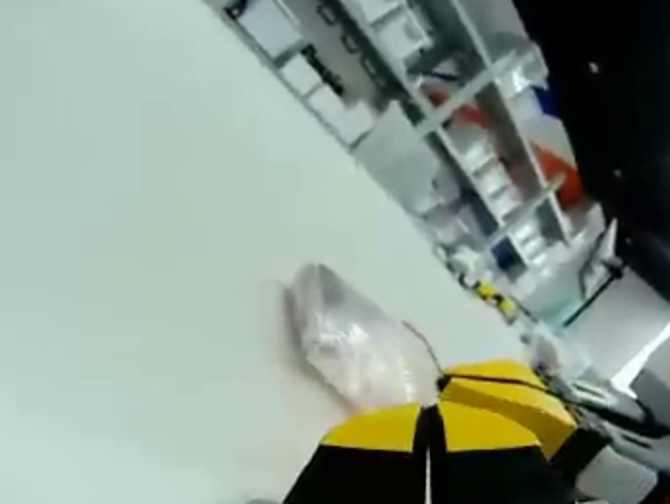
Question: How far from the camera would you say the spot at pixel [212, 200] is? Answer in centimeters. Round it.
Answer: 21 cm

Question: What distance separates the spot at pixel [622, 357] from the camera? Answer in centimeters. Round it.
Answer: 417 cm

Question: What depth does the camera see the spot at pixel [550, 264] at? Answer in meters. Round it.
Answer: 4.68 m

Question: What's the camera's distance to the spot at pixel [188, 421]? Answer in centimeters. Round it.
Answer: 10 cm

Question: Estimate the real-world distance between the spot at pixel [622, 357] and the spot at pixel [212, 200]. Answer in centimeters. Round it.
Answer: 555 cm

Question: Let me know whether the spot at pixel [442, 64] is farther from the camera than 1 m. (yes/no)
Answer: yes

